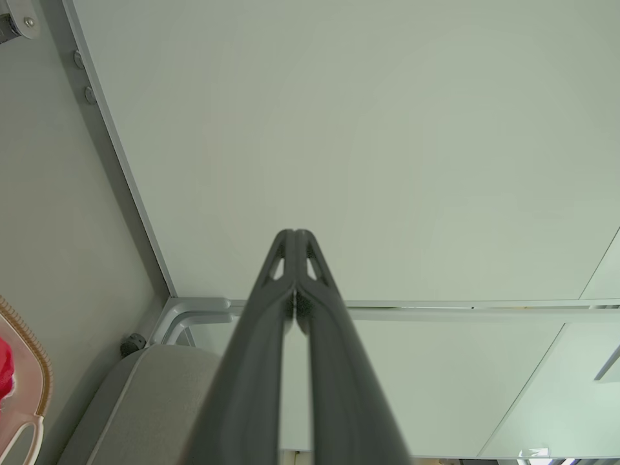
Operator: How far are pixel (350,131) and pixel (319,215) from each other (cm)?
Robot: 20.9
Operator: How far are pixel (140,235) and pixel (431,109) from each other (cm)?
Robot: 78.3
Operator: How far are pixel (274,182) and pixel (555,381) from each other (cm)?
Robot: 110.8
